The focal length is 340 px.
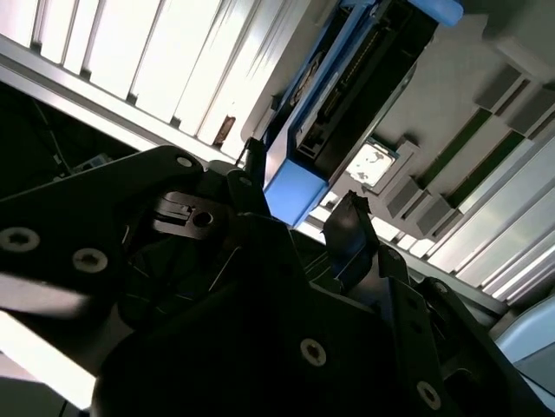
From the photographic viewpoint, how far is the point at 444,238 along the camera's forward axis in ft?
1.130

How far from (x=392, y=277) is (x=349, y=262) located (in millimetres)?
24

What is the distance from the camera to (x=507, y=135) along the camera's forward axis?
281mm

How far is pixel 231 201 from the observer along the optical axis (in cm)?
10.5

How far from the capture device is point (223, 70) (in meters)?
0.272

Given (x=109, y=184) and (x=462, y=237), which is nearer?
(x=109, y=184)

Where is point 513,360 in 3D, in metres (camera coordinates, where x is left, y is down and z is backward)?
(-0.261, 0.169, -0.372)

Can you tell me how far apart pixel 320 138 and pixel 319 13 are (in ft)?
0.510

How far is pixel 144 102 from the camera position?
287 millimetres

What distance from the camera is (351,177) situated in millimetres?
298

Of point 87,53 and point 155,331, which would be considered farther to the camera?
point 87,53

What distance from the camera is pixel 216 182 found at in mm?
111

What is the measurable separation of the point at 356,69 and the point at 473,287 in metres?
0.343

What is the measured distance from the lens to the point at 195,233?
0.332ft

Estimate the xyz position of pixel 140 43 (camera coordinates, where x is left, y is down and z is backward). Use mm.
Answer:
(105, -127, -264)

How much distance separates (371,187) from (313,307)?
0.241 m

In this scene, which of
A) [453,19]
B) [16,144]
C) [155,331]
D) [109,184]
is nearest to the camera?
[155,331]
